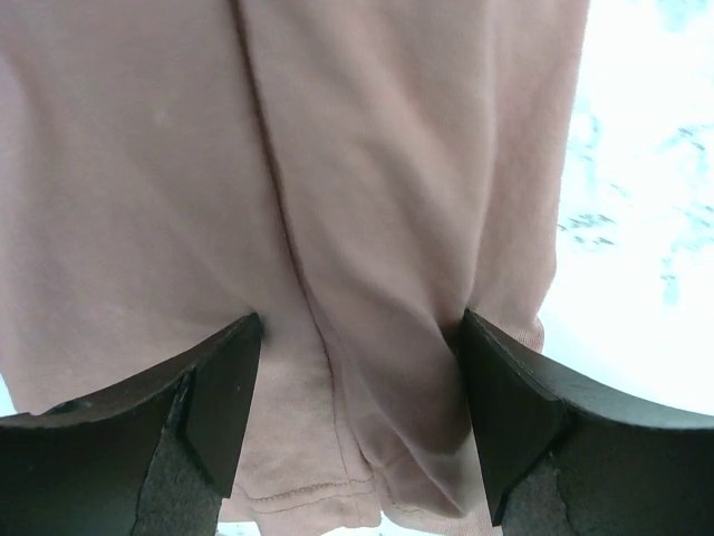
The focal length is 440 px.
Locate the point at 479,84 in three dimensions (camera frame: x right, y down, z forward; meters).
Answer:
(0.031, -0.049, 0.116)

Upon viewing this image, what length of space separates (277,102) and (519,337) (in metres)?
0.105

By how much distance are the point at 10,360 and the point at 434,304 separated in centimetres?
14.5

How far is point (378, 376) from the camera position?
141 millimetres

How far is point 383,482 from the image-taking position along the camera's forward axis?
0.544 feet

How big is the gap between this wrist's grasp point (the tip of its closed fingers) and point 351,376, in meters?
0.018

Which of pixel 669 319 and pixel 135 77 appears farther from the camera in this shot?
pixel 669 319

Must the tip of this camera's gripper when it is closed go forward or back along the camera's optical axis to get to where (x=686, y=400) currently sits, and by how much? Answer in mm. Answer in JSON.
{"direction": "forward", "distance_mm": 21}

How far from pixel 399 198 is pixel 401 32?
43mm

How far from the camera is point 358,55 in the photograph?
0.370ft

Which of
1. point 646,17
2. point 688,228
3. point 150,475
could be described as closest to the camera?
point 150,475

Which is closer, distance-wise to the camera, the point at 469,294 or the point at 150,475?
the point at 150,475

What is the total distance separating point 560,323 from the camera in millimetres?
153

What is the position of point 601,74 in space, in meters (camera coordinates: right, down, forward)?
(0.063, -0.052, 0.115)

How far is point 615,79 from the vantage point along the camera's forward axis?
0.115 metres

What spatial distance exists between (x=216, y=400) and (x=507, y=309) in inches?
3.61

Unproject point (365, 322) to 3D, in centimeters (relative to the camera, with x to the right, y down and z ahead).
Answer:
(0.1, 1.6, 13.6)

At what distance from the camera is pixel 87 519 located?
6.1cm

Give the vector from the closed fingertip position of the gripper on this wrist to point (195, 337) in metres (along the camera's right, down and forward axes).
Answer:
(-0.056, 0.005, 0.000)

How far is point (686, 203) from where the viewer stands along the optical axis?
13.2 cm

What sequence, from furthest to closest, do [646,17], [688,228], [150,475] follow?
[688,228] → [646,17] → [150,475]

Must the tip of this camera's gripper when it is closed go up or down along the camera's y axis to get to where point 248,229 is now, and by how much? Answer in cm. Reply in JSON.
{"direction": "up", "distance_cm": 3.1}

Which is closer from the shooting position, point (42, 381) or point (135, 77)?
point (135, 77)

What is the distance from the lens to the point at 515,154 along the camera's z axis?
12.5 centimetres

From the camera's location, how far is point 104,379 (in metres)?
0.157

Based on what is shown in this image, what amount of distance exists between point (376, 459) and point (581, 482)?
105 millimetres

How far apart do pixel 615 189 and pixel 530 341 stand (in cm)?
5.4
